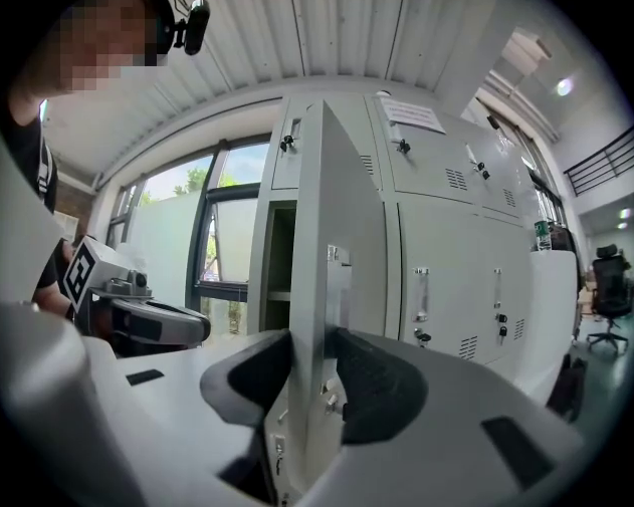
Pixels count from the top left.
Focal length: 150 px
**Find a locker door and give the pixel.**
(x=323, y=246)

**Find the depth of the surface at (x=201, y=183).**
roughly 126.9 cm

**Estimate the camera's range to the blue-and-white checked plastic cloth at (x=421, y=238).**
I don't see a blue-and-white checked plastic cloth.

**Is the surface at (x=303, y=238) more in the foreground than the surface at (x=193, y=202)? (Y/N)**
Y

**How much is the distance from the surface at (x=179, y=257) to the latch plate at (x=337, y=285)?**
roughly 168.2 cm

